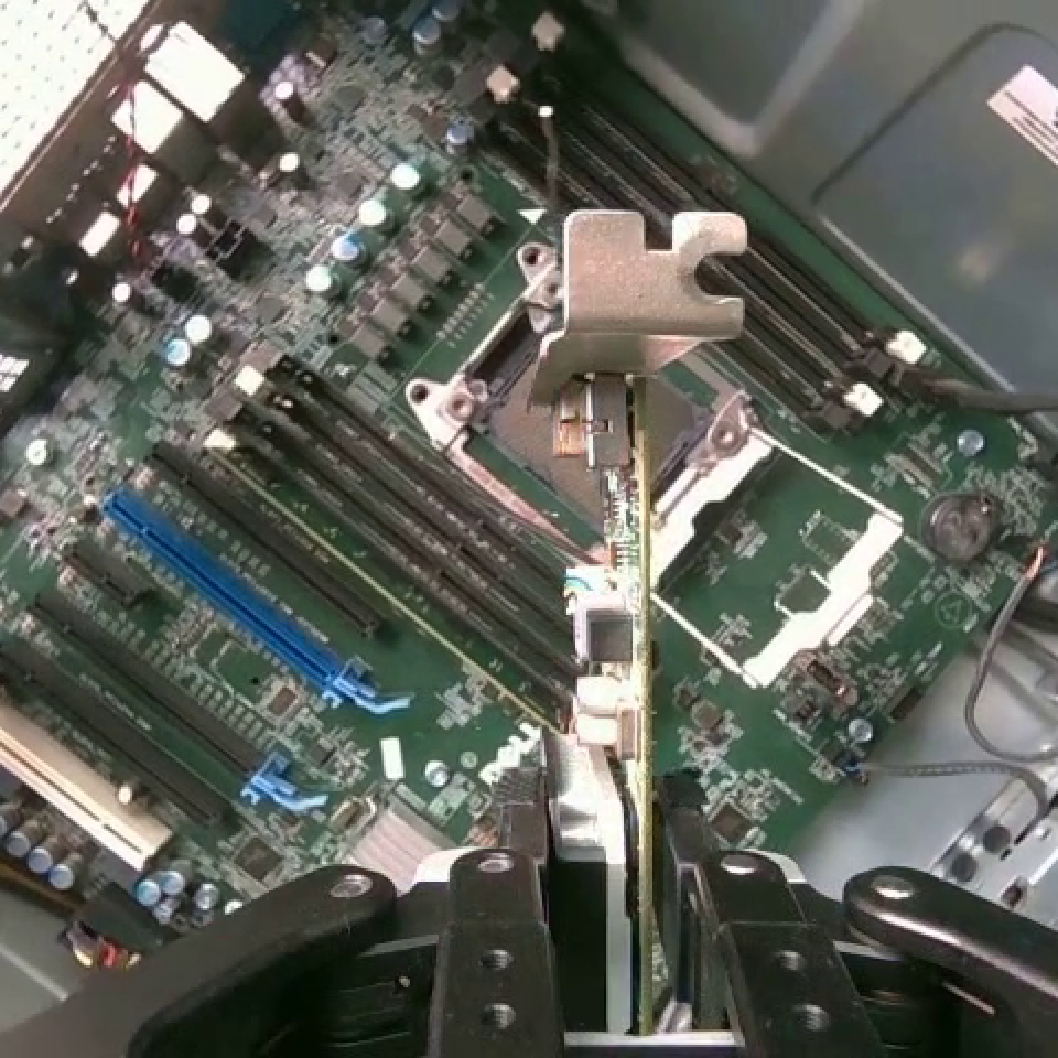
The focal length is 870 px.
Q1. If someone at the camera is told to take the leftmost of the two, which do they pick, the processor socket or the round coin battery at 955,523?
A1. the processor socket

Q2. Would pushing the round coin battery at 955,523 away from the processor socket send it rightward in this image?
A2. yes

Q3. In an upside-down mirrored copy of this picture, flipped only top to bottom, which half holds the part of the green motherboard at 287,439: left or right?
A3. left

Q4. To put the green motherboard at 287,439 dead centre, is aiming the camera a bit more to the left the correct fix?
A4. yes

